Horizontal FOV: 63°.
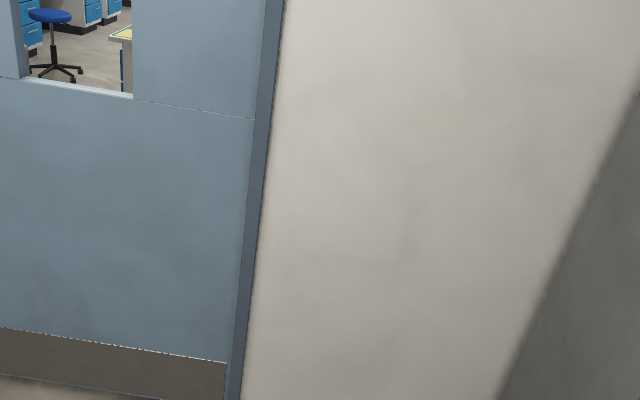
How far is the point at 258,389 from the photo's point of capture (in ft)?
5.70

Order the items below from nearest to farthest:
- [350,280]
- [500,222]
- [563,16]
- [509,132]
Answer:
[563,16]
[509,132]
[500,222]
[350,280]

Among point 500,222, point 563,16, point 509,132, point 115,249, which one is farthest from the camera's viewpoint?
point 115,249

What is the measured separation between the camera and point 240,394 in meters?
1.75

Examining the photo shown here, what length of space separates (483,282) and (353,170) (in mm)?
503

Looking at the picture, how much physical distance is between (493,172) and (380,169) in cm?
28.2

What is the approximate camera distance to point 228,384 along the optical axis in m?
1.87

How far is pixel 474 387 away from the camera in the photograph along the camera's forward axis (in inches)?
65.73

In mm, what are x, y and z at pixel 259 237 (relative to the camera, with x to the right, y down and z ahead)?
(-167, 104, 1453)

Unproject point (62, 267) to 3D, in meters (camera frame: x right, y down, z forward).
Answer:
(-0.816, 0.214, 1.664)

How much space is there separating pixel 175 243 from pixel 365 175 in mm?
639

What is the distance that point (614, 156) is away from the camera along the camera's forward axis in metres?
1.24

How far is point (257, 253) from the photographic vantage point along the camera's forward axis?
1479 mm

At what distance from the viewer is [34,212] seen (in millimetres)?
1572

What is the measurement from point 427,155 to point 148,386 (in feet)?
4.34

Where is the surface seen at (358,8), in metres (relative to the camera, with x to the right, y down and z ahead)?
(0.084, -0.420, 1.152)

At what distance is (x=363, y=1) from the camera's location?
114.5cm

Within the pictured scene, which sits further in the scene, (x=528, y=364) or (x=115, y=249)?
(x=115, y=249)

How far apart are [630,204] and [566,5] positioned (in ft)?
1.49

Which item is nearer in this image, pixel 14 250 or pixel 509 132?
pixel 509 132

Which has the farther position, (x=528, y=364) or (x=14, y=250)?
(x=14, y=250)

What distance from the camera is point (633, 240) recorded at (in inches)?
44.07

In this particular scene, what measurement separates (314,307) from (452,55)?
80.9cm
